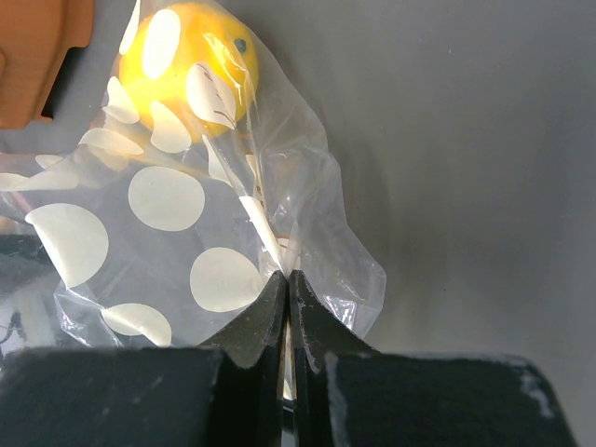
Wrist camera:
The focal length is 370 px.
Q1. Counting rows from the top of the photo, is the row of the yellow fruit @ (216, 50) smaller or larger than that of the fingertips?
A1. The row number is smaller for the yellow fruit @ (216, 50).

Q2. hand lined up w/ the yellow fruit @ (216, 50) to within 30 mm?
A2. nope

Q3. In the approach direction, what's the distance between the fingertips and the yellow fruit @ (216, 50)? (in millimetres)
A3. 86 mm more.

